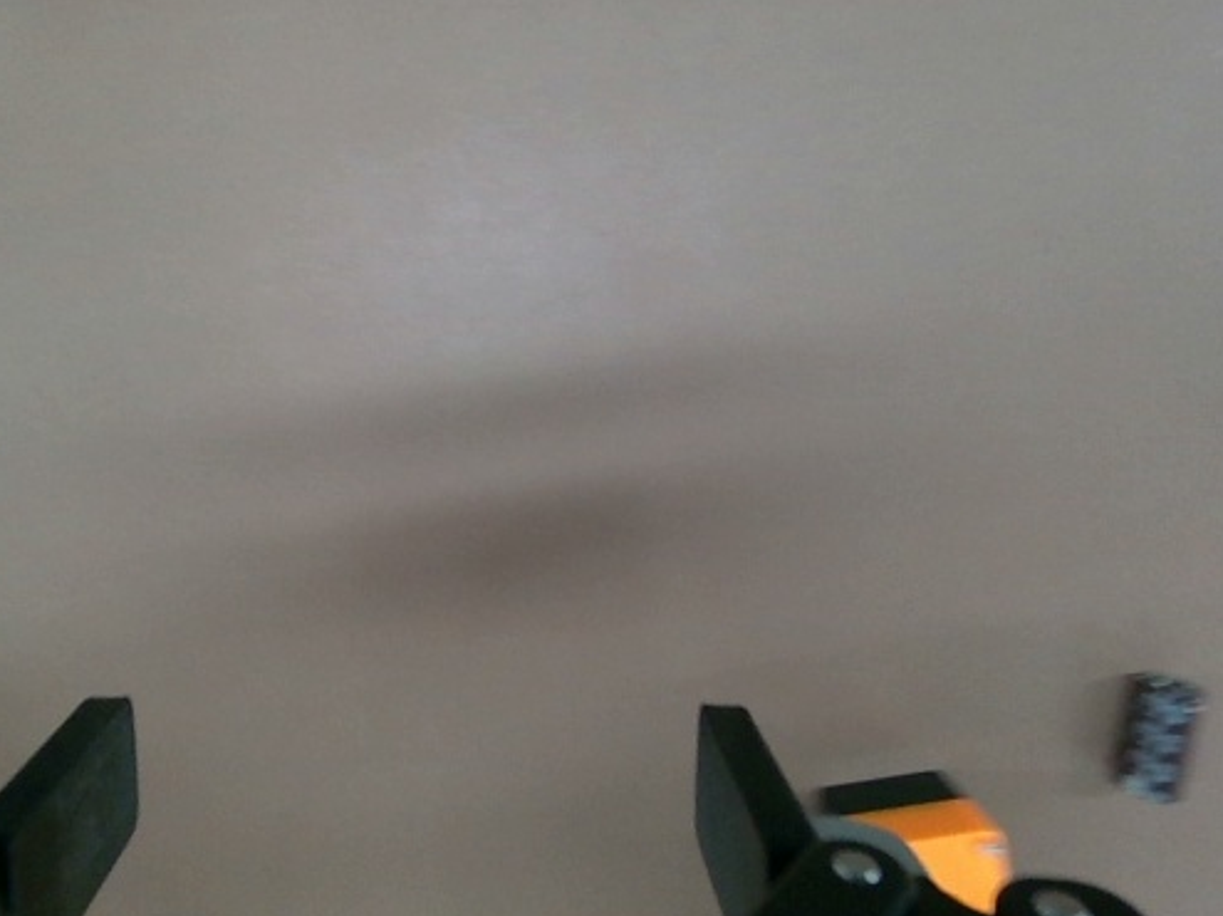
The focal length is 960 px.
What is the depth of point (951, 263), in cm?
51.3
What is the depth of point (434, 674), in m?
0.54
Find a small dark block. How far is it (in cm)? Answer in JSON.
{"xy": [1162, 738], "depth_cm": 50.7}
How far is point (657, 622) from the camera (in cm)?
53.6
